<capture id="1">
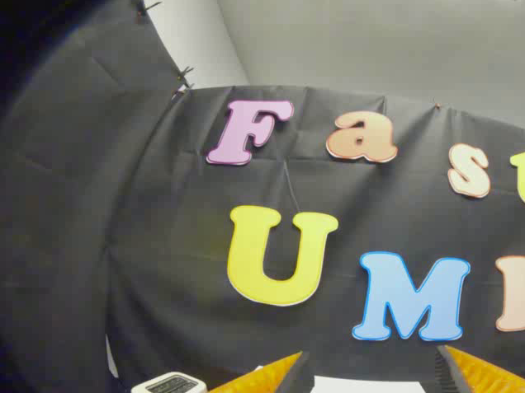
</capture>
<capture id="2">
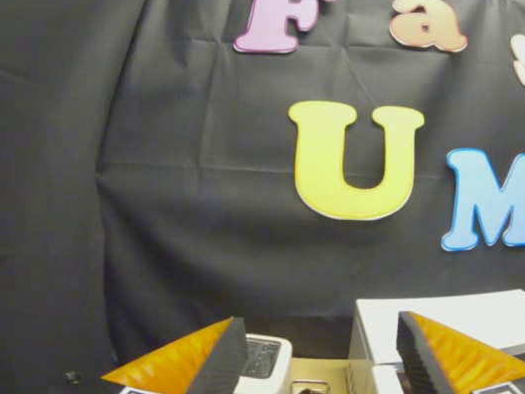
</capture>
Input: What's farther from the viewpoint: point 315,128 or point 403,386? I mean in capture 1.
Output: point 315,128
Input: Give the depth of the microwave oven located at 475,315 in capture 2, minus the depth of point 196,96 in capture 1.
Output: -70.7 cm
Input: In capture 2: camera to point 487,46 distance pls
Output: about 70.6 cm
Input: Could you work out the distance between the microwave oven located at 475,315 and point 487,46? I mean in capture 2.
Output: about 89.6 cm
